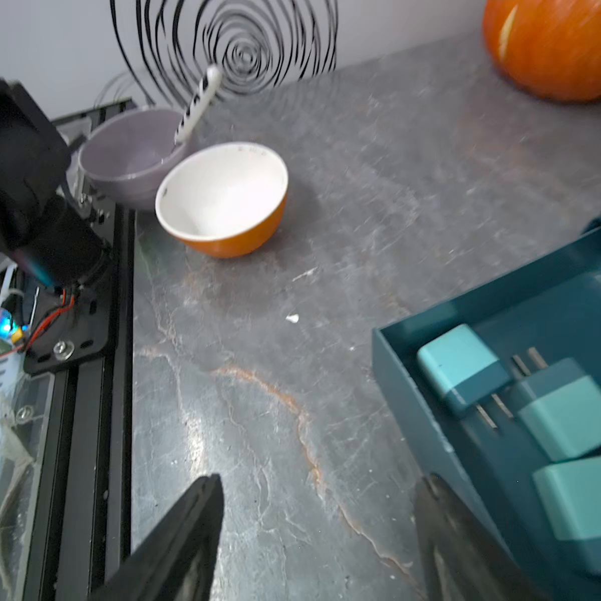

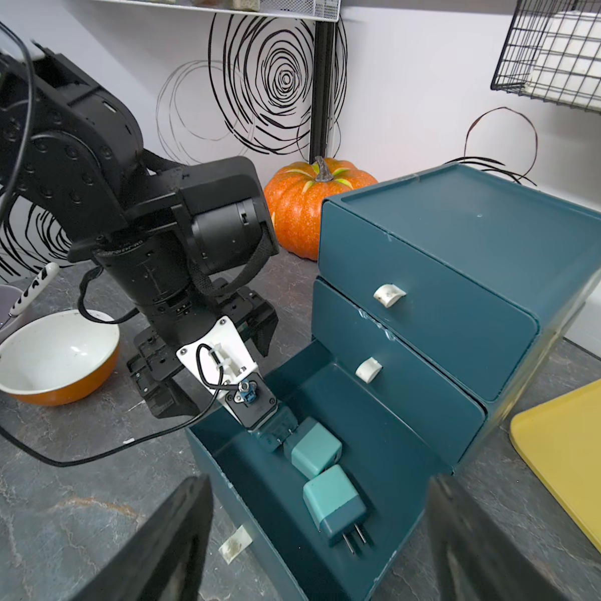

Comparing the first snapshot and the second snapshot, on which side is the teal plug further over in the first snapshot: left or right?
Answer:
right
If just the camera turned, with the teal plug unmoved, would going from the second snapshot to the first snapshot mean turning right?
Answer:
no
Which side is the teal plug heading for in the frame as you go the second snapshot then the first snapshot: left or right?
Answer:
right
